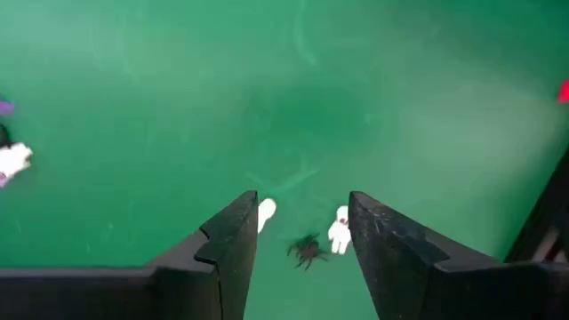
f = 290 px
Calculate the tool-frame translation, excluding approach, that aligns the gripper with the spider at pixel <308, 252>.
10 mm to the right; 97 mm down.
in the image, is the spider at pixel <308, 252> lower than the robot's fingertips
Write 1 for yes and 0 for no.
1.
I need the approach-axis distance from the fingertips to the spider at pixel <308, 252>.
97 mm.
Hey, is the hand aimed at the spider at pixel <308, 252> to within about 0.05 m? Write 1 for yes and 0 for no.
0
